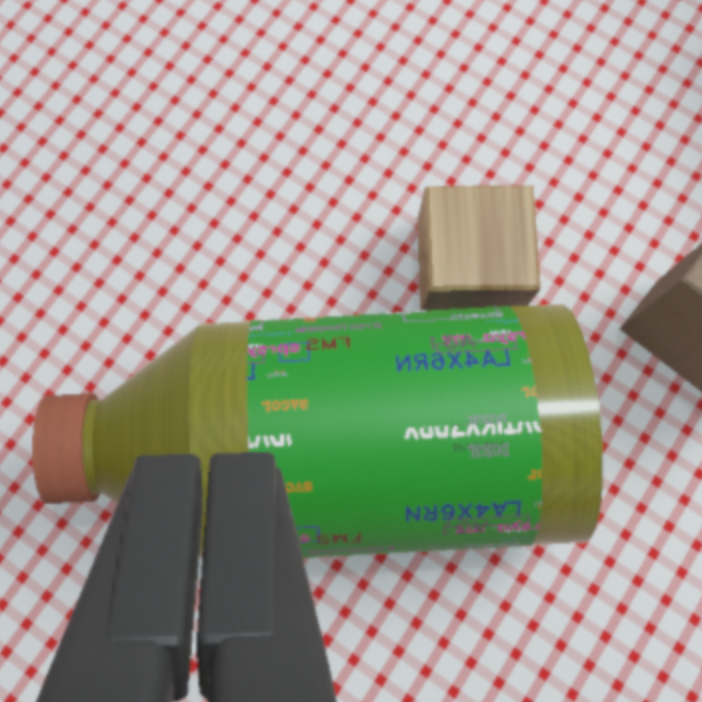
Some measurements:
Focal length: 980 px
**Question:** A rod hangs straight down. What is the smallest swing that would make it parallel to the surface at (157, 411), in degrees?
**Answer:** 54

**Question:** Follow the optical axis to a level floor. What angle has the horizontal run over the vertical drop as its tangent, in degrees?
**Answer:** 11

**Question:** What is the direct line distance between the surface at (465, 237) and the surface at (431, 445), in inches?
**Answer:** 3

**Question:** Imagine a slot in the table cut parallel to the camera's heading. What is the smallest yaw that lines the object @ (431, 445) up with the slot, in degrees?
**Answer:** 82

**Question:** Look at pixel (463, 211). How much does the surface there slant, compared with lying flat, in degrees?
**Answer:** 0

